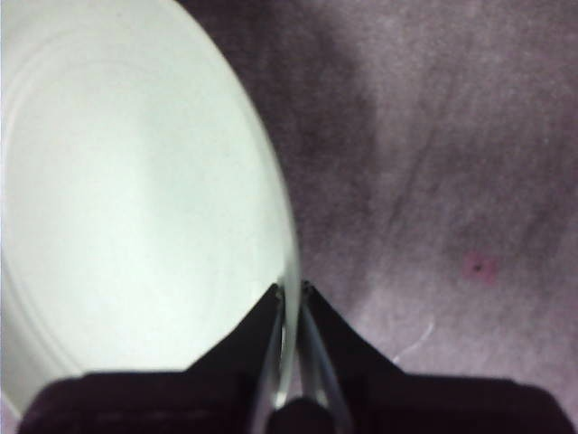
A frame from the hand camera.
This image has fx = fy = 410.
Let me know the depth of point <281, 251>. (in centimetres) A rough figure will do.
14 centimeters
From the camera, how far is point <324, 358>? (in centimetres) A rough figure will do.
9 centimeters
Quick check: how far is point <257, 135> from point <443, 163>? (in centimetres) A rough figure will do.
6 centimeters
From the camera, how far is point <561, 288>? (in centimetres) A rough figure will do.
12 centimeters
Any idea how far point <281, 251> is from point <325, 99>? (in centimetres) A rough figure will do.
5 centimeters
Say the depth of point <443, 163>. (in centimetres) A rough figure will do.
13 centimeters
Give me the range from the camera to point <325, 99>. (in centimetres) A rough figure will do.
14 centimeters
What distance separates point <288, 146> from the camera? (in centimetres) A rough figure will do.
15 centimeters
